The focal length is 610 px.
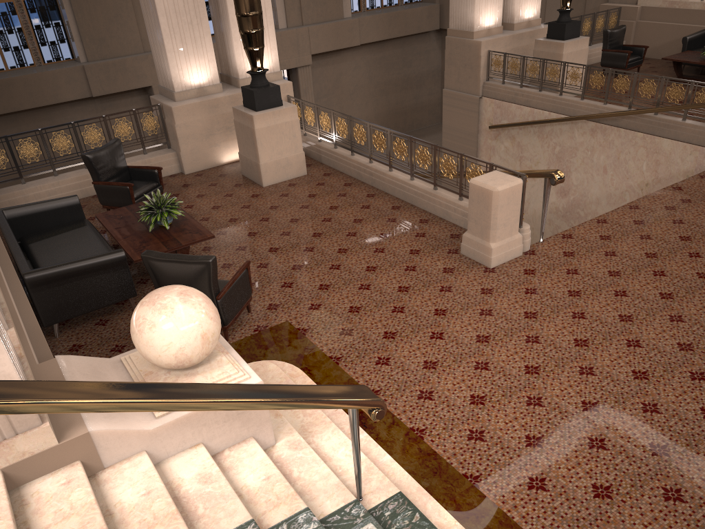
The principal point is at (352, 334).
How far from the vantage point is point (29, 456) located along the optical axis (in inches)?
114

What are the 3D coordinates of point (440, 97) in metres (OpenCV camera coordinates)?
(2.95, -7.88, 20.21)

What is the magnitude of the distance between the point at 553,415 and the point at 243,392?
8.08ft

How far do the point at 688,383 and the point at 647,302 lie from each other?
1.13 meters

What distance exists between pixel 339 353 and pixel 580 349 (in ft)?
6.37

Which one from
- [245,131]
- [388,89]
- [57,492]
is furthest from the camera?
[388,89]

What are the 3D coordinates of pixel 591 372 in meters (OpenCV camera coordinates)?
(1.82, 0.29, 4.62)

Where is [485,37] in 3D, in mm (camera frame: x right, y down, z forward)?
(2469, -5524, 11302)

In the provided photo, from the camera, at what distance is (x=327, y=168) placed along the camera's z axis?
8.83 metres

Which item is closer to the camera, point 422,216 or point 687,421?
point 687,421

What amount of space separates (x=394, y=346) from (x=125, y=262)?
258cm

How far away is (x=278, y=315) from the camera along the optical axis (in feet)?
18.4

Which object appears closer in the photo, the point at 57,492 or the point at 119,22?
the point at 57,492

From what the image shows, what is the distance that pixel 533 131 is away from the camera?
1082cm

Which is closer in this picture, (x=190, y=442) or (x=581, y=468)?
(x=190, y=442)

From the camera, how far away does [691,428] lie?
4.06 metres

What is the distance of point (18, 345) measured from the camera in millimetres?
3477

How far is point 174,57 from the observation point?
28.0ft

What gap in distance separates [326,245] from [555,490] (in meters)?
3.90

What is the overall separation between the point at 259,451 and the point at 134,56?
1346 cm

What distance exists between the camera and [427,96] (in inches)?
783

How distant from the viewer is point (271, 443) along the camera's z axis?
3771 mm

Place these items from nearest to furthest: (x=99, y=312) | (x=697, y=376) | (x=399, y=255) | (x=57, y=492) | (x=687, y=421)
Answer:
(x=57, y=492), (x=687, y=421), (x=697, y=376), (x=99, y=312), (x=399, y=255)
